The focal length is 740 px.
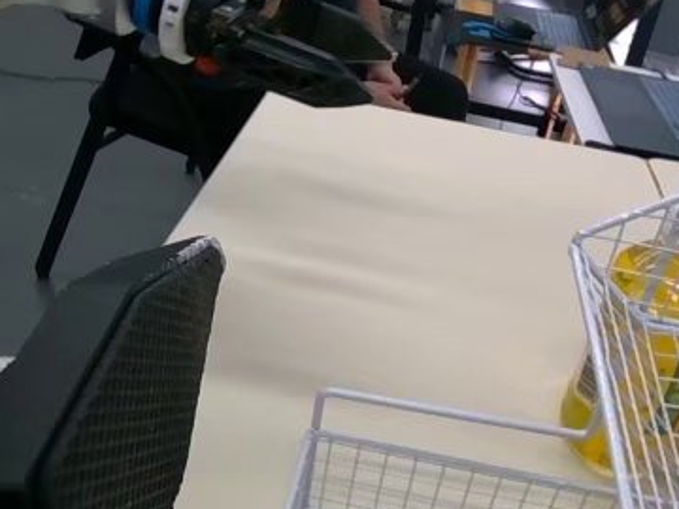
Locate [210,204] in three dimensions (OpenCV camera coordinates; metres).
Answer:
(-0.095, -0.038, 0.557)

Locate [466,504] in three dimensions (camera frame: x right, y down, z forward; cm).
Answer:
(6.2, 12.1, 36.3)

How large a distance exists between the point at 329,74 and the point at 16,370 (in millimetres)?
315

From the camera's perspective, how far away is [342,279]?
0.507 m

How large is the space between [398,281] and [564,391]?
0.135 metres

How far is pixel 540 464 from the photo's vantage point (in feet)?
1.269

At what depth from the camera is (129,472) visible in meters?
0.075

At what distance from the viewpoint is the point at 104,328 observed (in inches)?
2.87

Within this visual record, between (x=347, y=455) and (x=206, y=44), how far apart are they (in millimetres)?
218

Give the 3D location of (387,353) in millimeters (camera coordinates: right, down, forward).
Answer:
(29, 59, 450)

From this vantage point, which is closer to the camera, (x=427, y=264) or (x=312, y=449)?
(x=312, y=449)

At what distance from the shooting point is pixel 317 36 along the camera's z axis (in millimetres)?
423

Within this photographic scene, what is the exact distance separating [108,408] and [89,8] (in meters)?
0.354

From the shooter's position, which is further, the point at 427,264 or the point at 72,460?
the point at 427,264

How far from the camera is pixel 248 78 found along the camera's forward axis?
382mm

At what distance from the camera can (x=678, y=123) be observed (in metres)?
1.064

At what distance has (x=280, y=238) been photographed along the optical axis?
53.8 cm

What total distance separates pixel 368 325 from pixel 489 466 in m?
0.152

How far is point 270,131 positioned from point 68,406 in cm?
61.3

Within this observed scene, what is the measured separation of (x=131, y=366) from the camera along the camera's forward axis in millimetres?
75

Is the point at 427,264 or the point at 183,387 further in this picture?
the point at 427,264

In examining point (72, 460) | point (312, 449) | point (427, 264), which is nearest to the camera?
point (72, 460)

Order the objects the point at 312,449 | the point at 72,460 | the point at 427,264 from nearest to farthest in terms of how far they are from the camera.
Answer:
1. the point at 72,460
2. the point at 312,449
3. the point at 427,264
